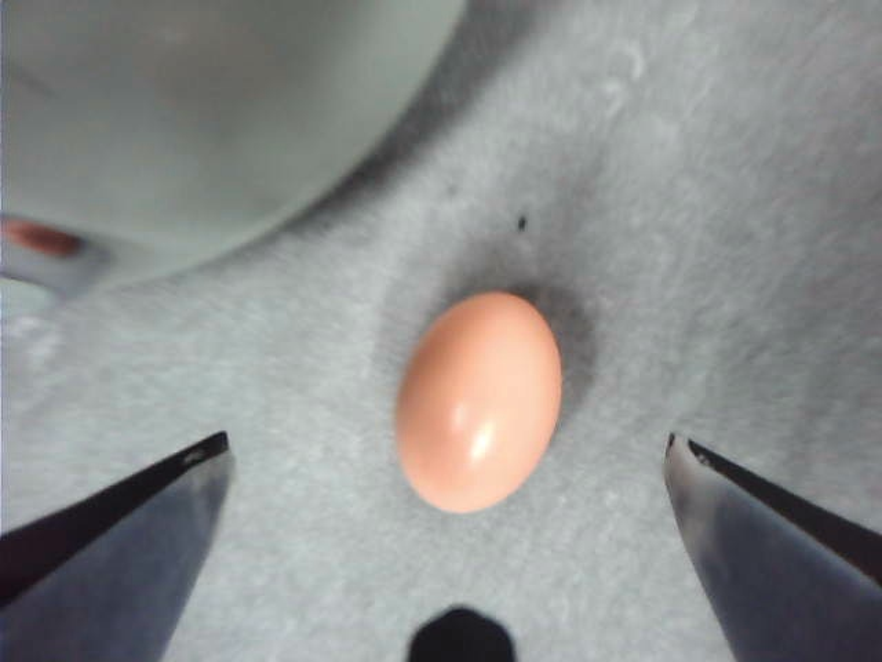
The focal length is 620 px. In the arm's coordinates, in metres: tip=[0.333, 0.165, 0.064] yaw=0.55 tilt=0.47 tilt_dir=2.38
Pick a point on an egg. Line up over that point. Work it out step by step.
Egg: pixel (481, 397)
Spot straight below the gripper: (463, 438)
Offset right in the image ≈ 0.005 m
Offset up in the image ≈ 0.010 m
Image right, in the arm's axes = (cos(yaw), sin(yaw)) = (cos(0.55), sin(0.55)) = (0.853, 0.523)
Image up, in the arm's axes = (-sin(yaw), cos(yaw)) = (-0.523, 0.853)
Move = offset right × image right + offset up × image up = 0.005 × (0.853, 0.523) + 0.010 × (-0.523, 0.853) = (-0.001, 0.011) m
Target = tip + move = (0.333, 0.165) + (-0.001, 0.011) = (0.332, 0.176) m
Length of the move = √((-0.001)² + 0.011²) = 0.011 m
Lined up before moving (within 0.02 m)? 0.011 < 0.02, so yes
